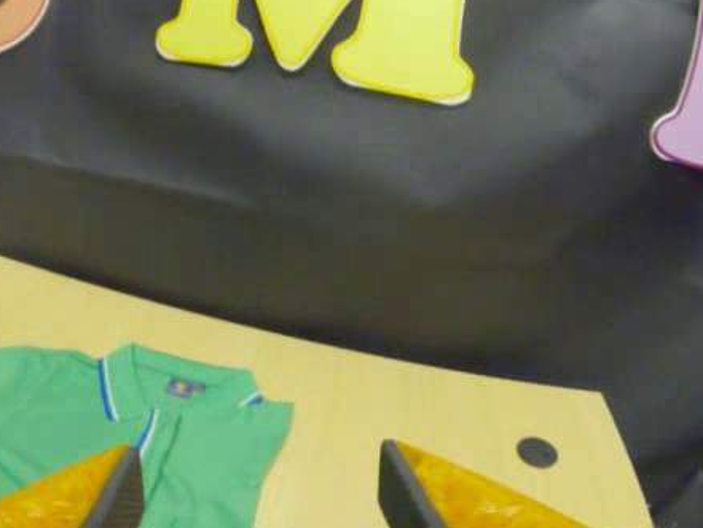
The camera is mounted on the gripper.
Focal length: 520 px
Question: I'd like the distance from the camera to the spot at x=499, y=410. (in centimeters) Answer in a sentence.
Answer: The depth of the spot at x=499, y=410 is 58.0 centimeters.

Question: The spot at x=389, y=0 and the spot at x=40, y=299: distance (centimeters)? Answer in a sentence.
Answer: The distance separating the spot at x=389, y=0 and the spot at x=40, y=299 is roughly 59.0 centimeters.

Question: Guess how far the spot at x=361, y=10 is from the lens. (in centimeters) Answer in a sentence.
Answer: The spot at x=361, y=10 sits 46.7 centimeters from the camera.

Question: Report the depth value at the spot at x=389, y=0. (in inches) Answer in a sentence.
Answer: The z-distance from the camera to the spot at x=389, y=0 is 18.1 inches.

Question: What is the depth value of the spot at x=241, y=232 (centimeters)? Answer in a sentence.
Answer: Looking through the camera, the spot at x=241, y=232 is about 58.8 centimeters away.

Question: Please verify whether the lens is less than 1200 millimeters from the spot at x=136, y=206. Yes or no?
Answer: yes

